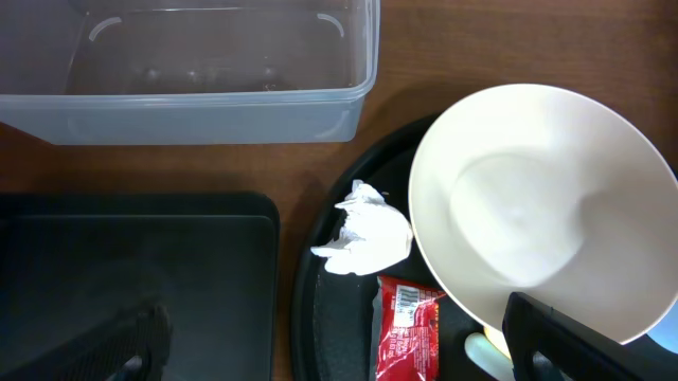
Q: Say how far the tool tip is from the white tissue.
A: 166 mm from the fingertips.
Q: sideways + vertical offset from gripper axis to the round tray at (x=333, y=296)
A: Move 5 mm to the left and 127 mm down.
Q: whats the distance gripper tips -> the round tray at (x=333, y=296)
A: 191 mm in a straight line.
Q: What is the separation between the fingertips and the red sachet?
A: My estimate: 184 mm.
